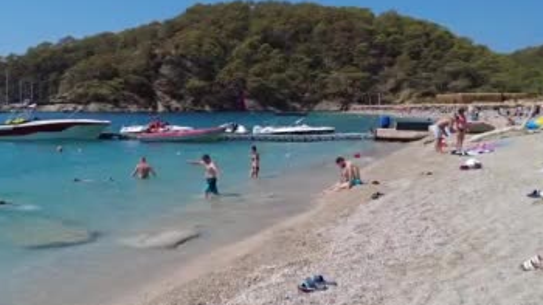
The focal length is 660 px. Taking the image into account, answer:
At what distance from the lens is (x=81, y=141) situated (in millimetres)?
45658

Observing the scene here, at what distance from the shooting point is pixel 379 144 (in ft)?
127

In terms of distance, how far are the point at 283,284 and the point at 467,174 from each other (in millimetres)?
9998

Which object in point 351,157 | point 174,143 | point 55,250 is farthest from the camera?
point 174,143

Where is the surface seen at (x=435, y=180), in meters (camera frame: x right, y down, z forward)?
(3.99, 0.68, 16.17)

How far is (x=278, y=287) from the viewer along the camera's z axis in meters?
7.31

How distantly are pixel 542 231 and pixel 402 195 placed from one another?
600 centimetres

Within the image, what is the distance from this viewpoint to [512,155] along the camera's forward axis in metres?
19.6

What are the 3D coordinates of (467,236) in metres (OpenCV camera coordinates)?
(2.65, 1.13, 8.95)

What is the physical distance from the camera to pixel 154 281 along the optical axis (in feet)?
29.7

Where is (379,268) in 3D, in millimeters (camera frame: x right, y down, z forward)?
(1258, 1358, 7732)

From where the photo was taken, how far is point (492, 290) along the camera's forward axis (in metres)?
6.07

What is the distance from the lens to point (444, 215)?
10925 mm

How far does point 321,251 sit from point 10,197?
12.9m

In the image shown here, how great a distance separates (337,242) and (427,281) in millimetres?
3131

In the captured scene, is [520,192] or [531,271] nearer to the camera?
[531,271]

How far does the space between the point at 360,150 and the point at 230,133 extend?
13538mm

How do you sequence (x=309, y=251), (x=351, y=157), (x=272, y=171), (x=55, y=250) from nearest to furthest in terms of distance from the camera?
(x=309, y=251) → (x=55, y=250) → (x=272, y=171) → (x=351, y=157)

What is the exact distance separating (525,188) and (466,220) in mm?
2848

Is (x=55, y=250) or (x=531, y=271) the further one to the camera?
(x=55, y=250)

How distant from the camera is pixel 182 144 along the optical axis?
40568 mm

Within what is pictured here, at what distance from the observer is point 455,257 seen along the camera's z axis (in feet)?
25.5

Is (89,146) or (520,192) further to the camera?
(89,146)
